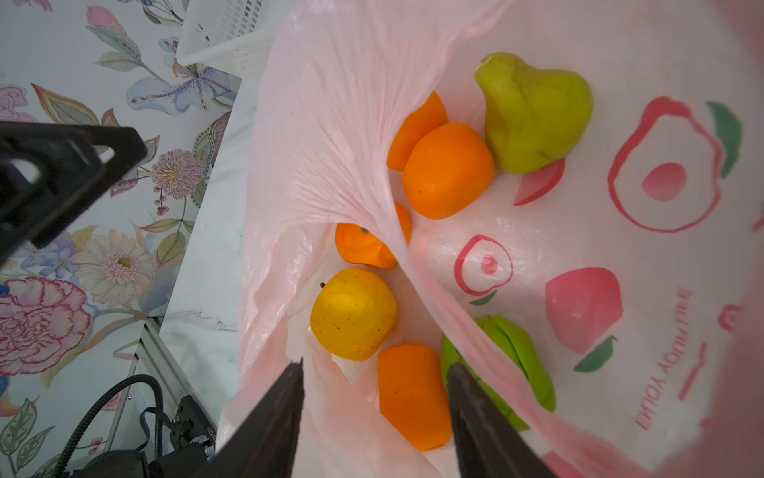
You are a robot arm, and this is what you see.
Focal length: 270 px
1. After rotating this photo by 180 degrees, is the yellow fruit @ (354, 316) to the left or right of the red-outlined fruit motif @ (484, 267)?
Right.
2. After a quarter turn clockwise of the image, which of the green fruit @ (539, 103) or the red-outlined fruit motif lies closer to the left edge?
The red-outlined fruit motif.
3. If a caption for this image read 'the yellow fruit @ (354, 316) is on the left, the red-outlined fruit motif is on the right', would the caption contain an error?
No.
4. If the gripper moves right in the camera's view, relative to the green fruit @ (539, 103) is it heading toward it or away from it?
Toward it.
